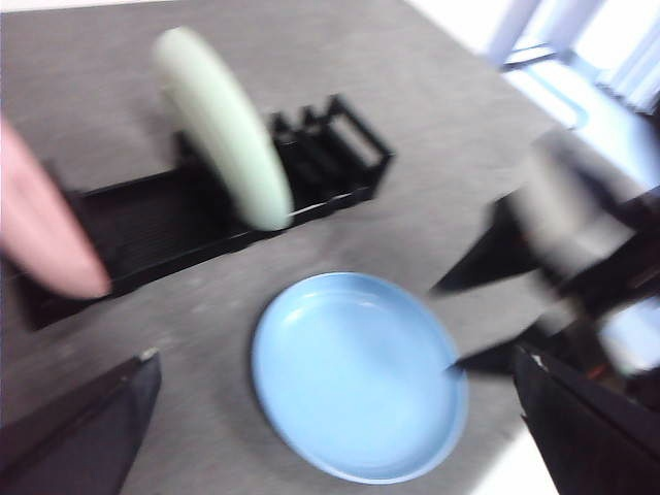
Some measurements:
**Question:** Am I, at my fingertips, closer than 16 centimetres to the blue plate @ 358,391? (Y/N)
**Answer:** N

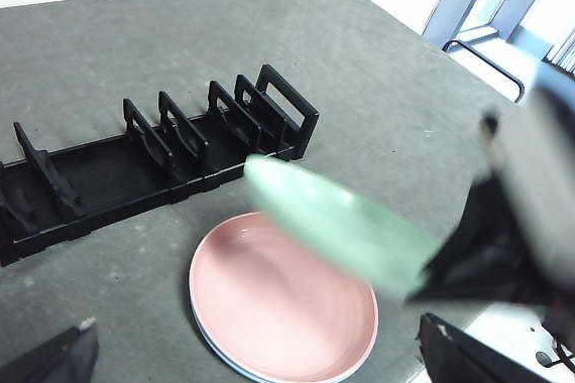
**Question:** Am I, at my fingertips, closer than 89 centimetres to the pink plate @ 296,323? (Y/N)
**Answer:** Y

